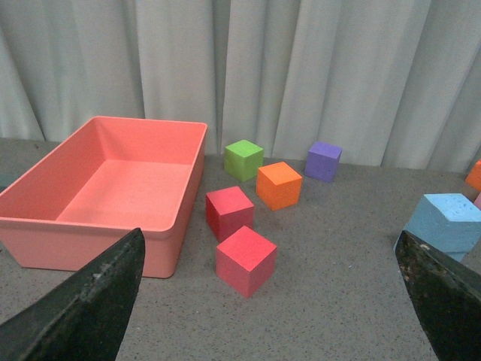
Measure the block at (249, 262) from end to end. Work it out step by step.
Actual size ≈ 8.4 cm
Opposite edges: (223, 242), (269, 278)
Size in the image = √((269 − 223)² + (278 − 242)²) = 58 px
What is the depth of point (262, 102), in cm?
67.0
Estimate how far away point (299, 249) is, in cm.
48.1
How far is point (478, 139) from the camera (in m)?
0.68
